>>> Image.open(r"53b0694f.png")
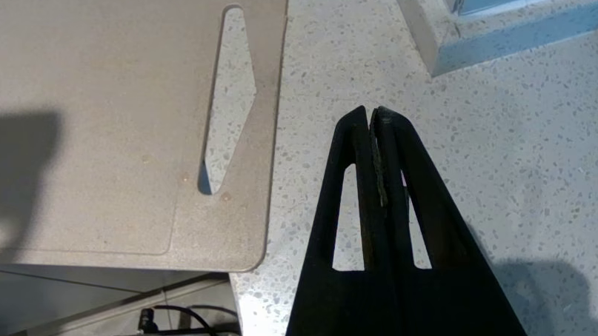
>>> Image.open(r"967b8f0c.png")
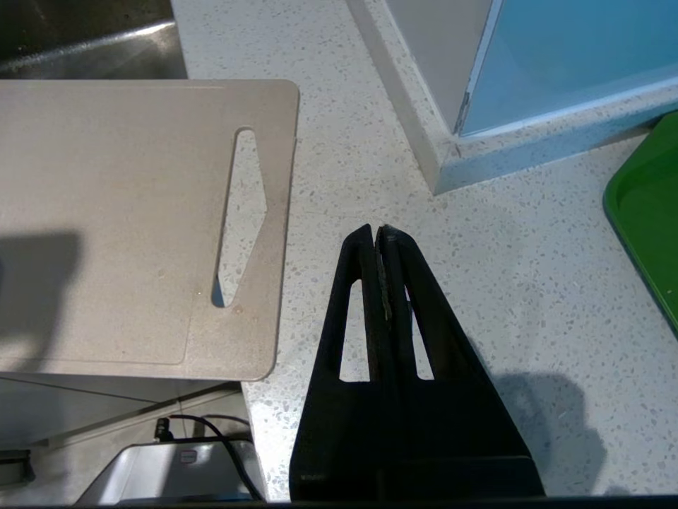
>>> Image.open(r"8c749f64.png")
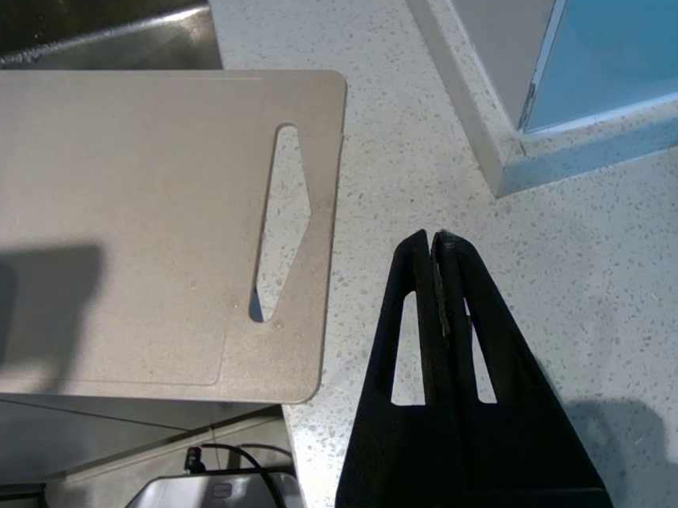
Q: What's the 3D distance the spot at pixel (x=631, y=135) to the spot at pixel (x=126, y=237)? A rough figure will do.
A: Around 370 mm
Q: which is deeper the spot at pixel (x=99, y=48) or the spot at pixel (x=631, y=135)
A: The spot at pixel (x=99, y=48)
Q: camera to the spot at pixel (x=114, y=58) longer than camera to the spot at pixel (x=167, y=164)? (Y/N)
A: Y
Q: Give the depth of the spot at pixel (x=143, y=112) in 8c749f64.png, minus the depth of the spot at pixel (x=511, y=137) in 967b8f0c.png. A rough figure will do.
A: 97 mm
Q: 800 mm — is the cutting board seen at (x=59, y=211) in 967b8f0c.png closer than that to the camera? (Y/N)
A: Y
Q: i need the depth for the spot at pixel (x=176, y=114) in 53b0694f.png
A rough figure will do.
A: Around 375 mm
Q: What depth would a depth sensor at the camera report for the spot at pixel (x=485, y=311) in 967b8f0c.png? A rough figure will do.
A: Around 338 mm
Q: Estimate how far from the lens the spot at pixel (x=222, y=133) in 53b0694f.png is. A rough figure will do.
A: Around 367 mm
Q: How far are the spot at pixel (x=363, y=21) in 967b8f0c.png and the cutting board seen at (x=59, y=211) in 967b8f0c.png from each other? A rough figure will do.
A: Around 314 mm
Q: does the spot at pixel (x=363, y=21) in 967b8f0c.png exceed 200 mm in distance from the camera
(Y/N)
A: Y
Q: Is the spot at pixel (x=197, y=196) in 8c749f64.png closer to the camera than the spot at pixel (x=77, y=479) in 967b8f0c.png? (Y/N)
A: Y
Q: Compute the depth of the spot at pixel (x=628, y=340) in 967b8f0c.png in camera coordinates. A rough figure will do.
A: Around 329 mm
